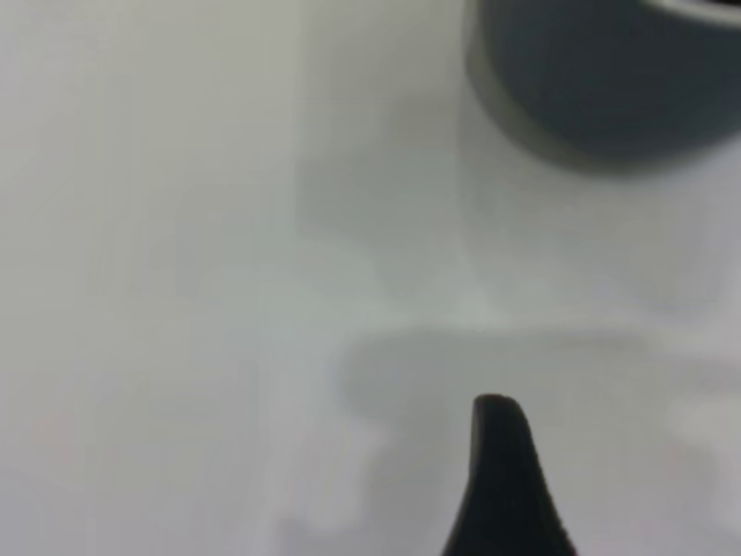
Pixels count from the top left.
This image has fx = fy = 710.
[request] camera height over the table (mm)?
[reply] ~228 mm
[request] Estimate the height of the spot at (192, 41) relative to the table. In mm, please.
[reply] ~0 mm
